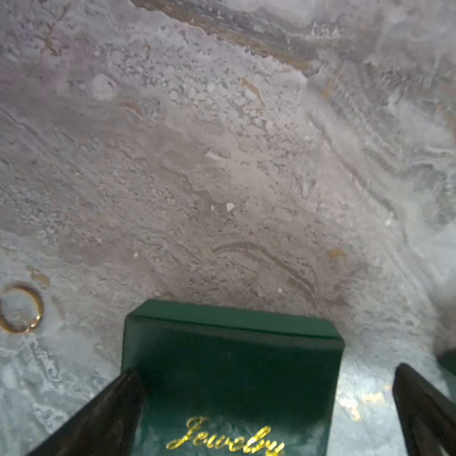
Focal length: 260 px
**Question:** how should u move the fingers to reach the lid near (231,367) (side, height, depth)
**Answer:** The lid near (231,367) is 1.3cm to the left, 0.6cm up and 0.1cm back.

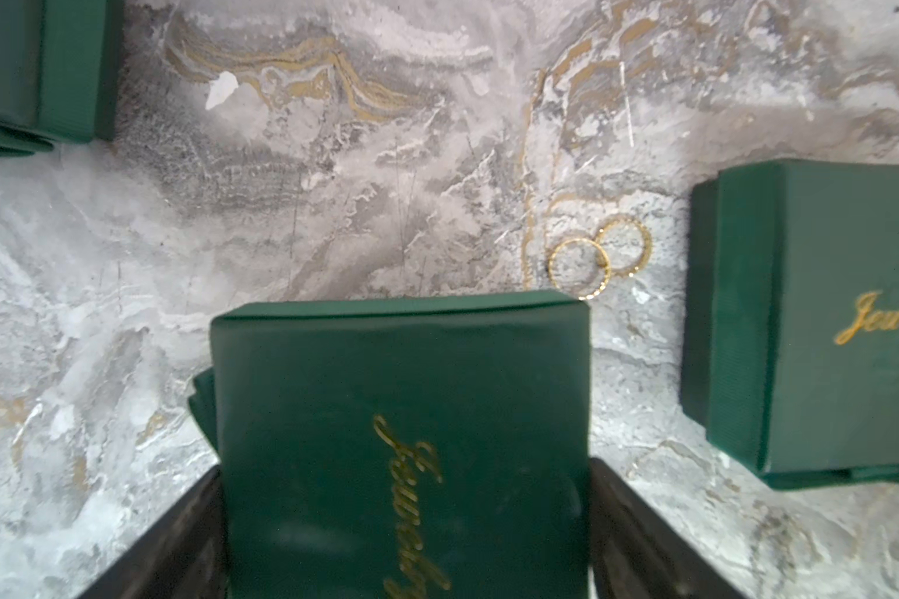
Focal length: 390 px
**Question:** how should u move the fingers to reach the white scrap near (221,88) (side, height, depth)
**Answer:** The white scrap near (221,88) is 5.8cm to the left, 7.7cm up and 6.9cm forward.

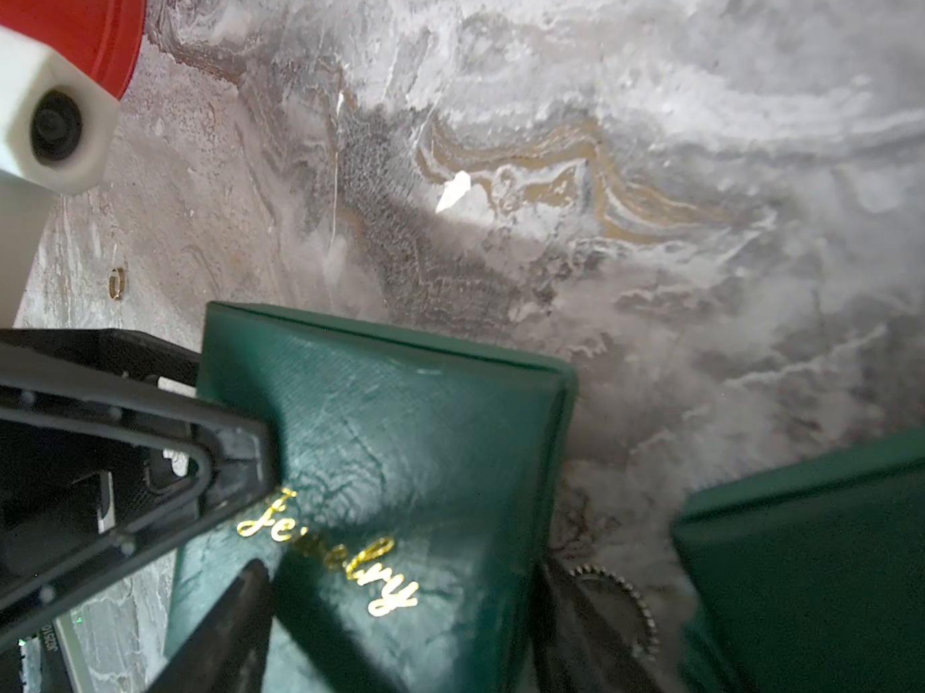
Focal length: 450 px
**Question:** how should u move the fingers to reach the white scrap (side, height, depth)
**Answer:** The white scrap is 1.2cm to the right, 6.2cm up and 6.7cm forward.

